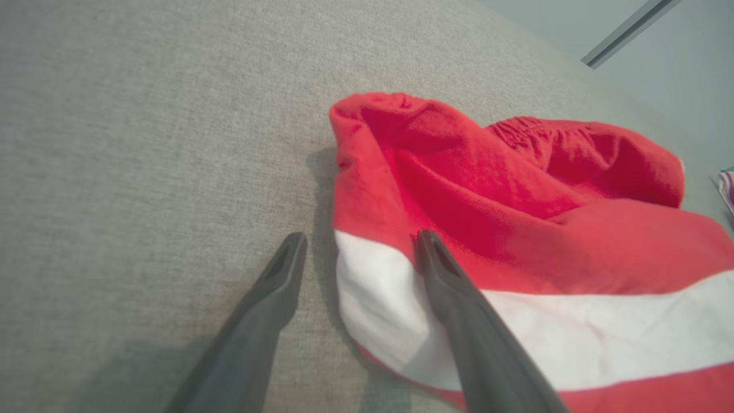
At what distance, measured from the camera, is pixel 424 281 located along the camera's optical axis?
0.089m

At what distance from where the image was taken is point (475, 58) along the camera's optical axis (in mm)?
205

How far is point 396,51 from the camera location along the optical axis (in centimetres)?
16.9

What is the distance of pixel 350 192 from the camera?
0.090 metres

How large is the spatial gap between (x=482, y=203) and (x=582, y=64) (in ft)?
1.163

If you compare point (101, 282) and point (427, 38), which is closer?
point (101, 282)

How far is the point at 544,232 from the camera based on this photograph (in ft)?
0.340

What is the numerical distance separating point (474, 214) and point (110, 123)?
13.4 centimetres

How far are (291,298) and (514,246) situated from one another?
0.281 ft

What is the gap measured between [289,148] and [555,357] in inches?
4.84

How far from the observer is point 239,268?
0.300ft

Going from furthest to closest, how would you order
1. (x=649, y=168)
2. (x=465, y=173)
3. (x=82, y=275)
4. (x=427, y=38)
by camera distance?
(x=427, y=38)
(x=649, y=168)
(x=465, y=173)
(x=82, y=275)

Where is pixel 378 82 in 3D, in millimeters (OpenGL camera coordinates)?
(7, 73, -150)

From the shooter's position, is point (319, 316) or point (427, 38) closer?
point (319, 316)

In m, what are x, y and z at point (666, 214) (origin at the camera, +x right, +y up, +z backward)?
(0.144, 0.002, -0.129)

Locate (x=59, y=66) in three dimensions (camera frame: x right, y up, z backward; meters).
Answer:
(-0.109, 0.055, -0.093)

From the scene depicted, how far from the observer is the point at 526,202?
114 millimetres

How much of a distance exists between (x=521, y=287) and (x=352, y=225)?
0.076 m

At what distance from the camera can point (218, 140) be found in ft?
0.341

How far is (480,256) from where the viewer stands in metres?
0.118

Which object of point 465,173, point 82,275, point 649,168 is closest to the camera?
point 82,275

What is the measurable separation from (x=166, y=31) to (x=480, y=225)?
15.3 cm
